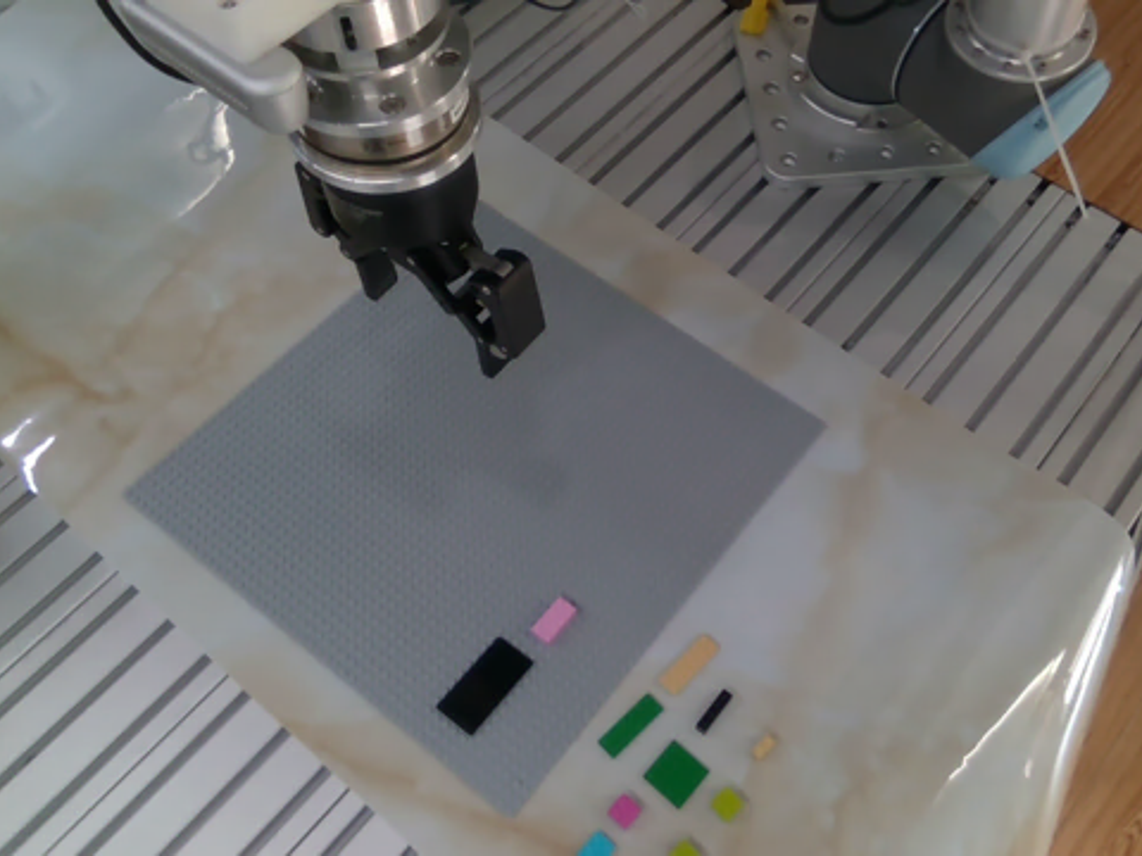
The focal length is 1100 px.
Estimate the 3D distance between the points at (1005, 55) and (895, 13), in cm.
12.0
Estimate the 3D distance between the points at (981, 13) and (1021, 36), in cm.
3.5
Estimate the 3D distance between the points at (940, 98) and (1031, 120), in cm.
8.0
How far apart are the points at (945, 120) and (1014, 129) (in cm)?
6.5
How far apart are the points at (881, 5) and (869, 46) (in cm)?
3.5
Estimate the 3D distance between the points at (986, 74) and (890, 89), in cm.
11.6
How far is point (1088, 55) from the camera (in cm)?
83.3
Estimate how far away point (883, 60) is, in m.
0.93
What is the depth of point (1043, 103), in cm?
84.6
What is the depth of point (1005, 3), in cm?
78.7
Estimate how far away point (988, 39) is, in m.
0.82
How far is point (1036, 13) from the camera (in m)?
0.78
